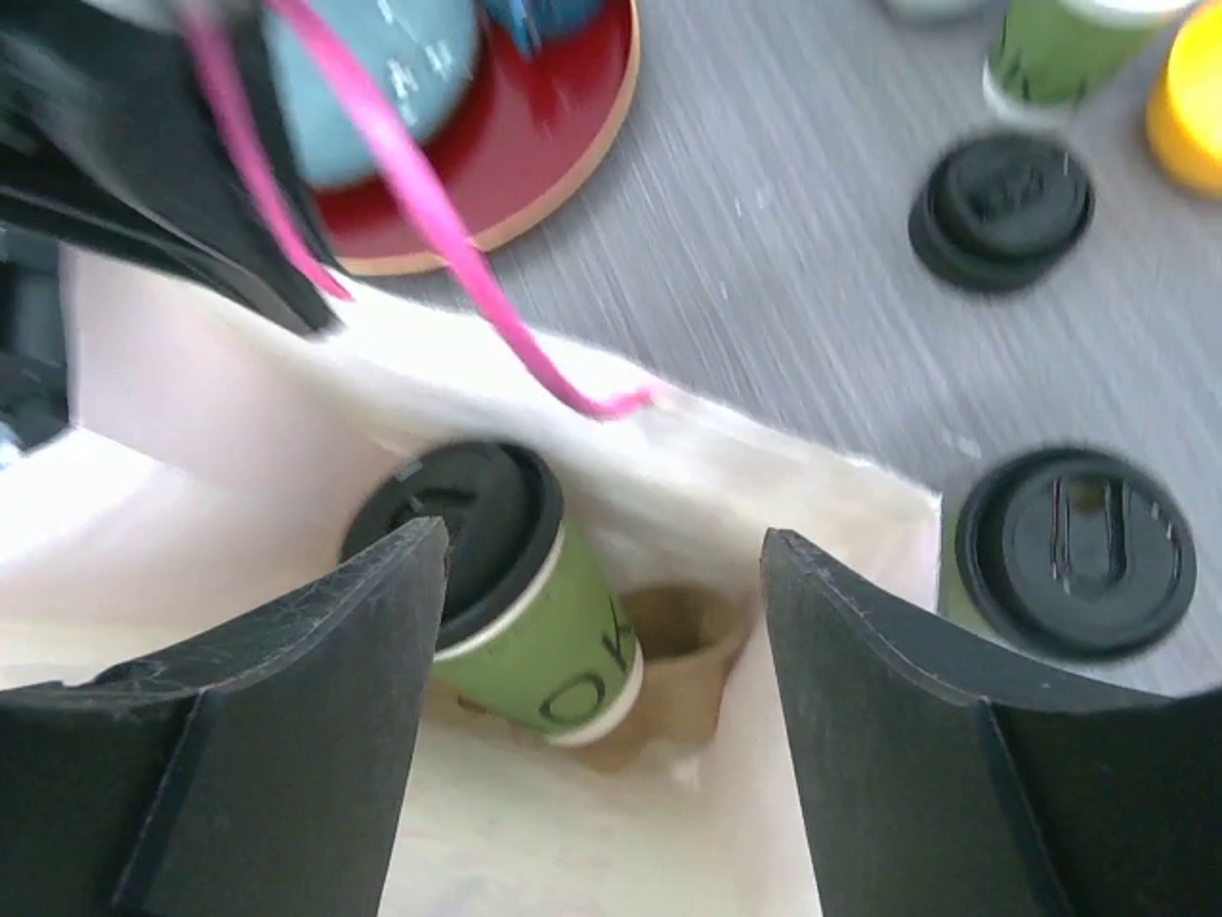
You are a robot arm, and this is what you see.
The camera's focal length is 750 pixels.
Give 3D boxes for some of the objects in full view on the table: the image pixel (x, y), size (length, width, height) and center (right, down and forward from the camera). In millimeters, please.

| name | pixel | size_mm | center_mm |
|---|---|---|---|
| black round lid | [997, 213] | [81, 80, 46] | [212, -133, 414] |

